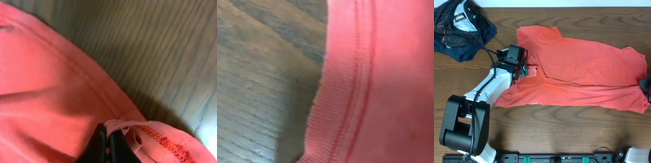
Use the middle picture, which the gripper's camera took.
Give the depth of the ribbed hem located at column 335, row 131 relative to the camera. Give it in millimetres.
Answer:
135 mm.
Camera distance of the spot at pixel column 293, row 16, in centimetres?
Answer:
14.3 cm.
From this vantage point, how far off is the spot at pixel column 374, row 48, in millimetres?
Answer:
136 mm.
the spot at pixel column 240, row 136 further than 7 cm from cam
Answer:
Yes.
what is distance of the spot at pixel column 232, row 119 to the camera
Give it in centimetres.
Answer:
14.2 cm.
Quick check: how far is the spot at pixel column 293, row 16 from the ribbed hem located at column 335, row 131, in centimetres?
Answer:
5.5 cm.
